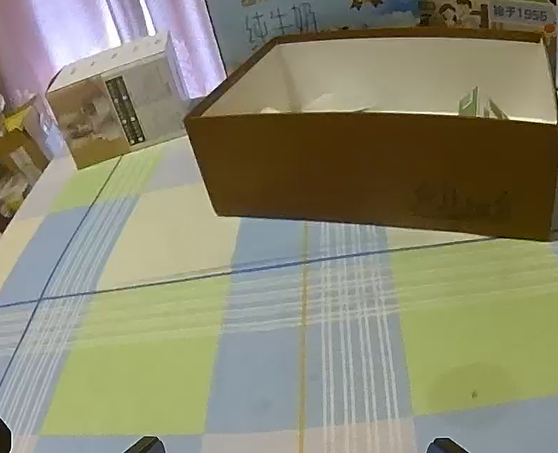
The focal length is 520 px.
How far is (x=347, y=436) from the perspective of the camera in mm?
330

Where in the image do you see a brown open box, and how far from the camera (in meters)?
(375, 171), 0.467 meters

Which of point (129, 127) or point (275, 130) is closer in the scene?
point (275, 130)

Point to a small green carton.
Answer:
(477, 104)

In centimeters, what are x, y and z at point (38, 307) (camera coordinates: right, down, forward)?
(-26.1, 7.9, 52.7)

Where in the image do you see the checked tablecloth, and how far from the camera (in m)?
(333,341), 0.403 m

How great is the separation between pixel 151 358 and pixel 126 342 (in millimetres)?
37

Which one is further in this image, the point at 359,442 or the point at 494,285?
the point at 494,285

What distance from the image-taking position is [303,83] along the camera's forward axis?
2.342ft

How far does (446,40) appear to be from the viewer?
1.969 ft

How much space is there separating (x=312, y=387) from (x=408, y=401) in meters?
0.071

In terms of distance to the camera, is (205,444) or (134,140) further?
(134,140)

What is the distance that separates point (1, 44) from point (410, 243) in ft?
5.668

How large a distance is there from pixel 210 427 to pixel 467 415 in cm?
18.3

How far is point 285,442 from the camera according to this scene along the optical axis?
1.105ft

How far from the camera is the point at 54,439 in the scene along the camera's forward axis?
1.240ft

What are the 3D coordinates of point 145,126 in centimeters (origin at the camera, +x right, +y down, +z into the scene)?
(-19.3, -15.0, 75.2)

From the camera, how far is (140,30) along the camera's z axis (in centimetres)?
160.3

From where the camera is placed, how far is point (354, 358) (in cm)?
38.4

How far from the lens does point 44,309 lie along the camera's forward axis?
20.51 inches
